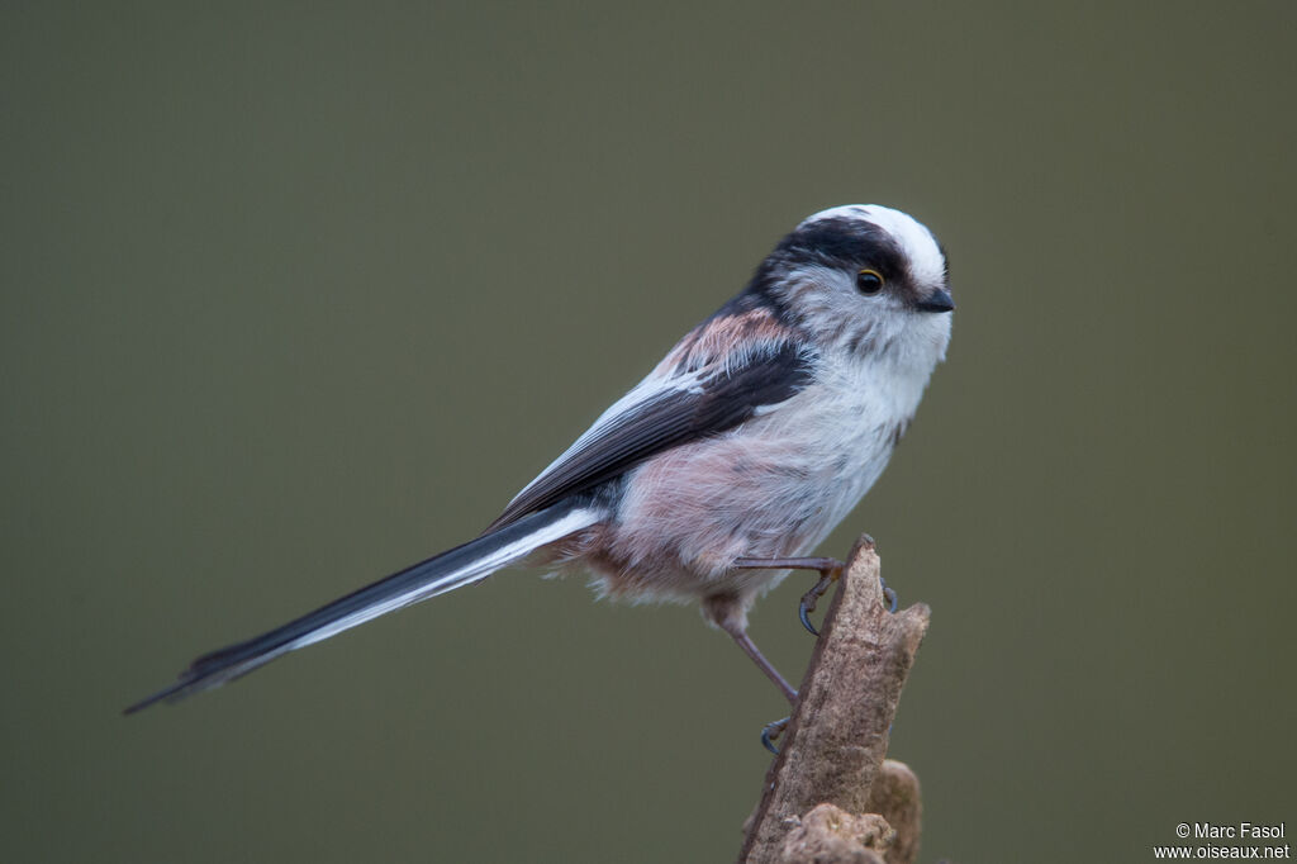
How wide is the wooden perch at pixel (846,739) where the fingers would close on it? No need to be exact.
2cm
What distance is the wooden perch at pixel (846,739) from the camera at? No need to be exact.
20cm
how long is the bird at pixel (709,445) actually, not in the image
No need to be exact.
14cm
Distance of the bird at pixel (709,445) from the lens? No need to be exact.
24cm
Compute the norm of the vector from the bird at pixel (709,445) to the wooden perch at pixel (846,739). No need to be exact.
6cm
